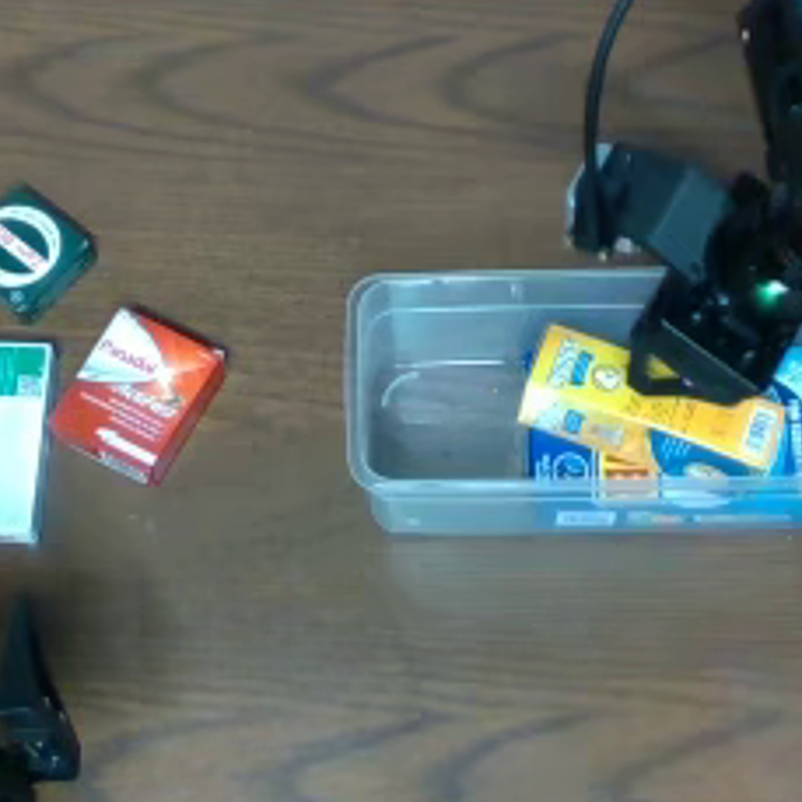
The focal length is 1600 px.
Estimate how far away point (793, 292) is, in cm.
72.7
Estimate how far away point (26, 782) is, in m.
0.732
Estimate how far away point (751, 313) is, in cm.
75.3
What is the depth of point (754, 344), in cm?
76.7
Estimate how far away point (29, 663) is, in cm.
71.7
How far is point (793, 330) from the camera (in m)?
0.777
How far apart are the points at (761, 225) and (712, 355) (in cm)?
6.7
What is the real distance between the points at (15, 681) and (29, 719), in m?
0.020
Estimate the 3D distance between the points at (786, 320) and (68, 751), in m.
0.391
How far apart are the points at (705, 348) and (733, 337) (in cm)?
1.7
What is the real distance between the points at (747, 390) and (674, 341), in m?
0.042
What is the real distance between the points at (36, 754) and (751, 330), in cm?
39.0
